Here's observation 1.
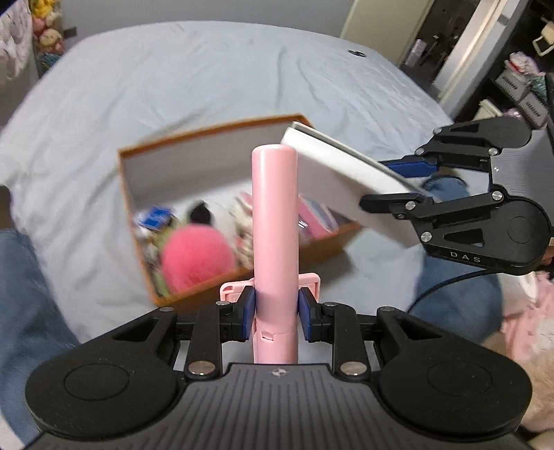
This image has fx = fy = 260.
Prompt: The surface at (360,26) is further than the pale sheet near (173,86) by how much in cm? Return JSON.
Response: {"answer_cm": 97.2}

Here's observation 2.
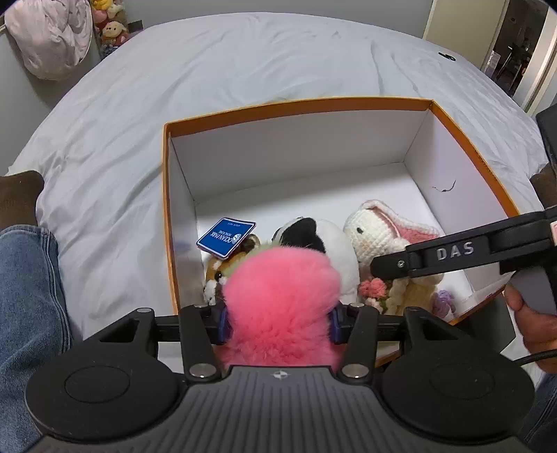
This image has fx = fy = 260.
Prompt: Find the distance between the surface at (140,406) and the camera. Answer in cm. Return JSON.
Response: {"answer_cm": 4.2}

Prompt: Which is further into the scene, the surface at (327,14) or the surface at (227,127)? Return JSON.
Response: {"answer": "surface at (327,14)"}

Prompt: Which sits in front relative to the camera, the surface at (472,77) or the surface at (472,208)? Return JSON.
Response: {"answer": "surface at (472,208)"}

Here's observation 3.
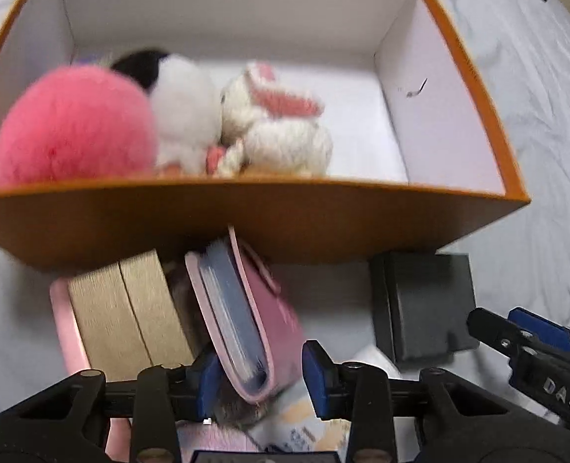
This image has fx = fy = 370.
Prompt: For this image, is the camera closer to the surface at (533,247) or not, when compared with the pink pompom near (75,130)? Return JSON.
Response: {"answer": false}

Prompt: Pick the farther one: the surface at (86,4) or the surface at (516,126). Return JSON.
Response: {"answer": "surface at (516,126)"}

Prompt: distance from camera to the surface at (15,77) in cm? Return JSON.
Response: {"answer_cm": 16.6}

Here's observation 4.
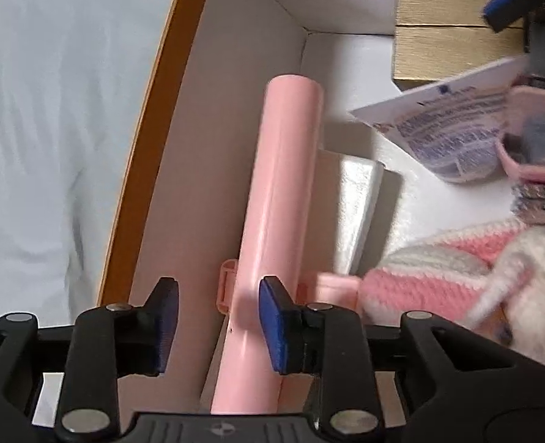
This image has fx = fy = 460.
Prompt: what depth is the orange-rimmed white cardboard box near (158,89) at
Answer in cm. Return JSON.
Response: {"answer_cm": 18.2}

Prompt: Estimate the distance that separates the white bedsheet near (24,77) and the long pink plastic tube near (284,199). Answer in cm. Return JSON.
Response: {"answer_cm": 44.0}

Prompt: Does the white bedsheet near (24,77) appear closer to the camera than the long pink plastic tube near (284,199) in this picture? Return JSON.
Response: {"answer": false}

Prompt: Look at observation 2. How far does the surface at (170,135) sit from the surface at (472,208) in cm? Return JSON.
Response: {"answer_cm": 31.4}

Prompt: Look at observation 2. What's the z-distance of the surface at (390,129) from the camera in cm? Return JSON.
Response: {"answer_cm": 27.7}

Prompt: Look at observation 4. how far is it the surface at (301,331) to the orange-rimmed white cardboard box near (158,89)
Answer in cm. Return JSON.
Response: {"answer_cm": 12.2}

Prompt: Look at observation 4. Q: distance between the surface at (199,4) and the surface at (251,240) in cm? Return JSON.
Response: {"answer_cm": 10.8}

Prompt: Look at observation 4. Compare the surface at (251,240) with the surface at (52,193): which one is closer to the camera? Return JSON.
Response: {"answer": "surface at (251,240)"}

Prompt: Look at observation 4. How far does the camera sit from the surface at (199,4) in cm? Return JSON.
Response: {"answer_cm": 18.7}

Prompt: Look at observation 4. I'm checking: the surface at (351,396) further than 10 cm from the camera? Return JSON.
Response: {"answer": false}

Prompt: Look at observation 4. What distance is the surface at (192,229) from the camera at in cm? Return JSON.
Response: {"answer_cm": 22.0}

